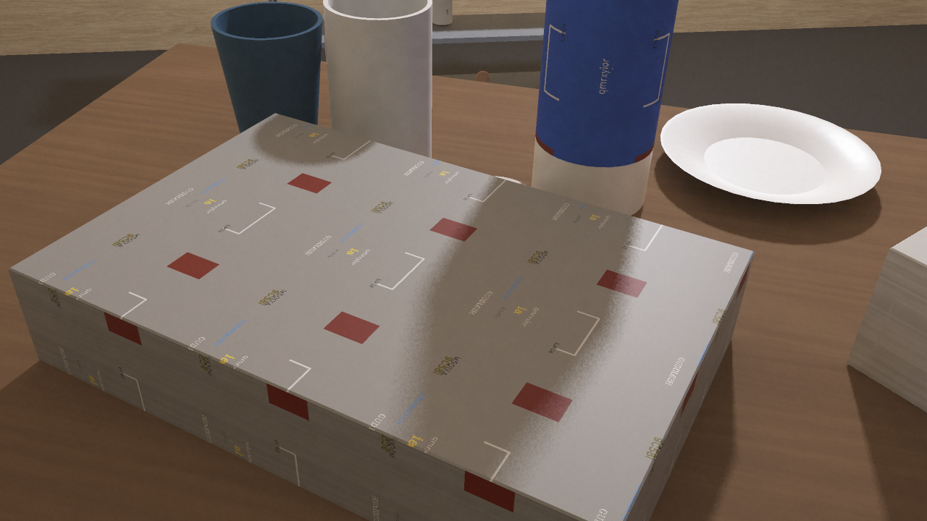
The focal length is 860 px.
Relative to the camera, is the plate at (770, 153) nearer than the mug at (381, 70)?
no

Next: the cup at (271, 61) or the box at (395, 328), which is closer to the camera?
the box

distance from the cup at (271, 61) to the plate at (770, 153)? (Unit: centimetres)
35.6 centimetres

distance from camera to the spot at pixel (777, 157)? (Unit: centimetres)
62.1 centimetres

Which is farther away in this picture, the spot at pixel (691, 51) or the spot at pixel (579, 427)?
the spot at pixel (691, 51)

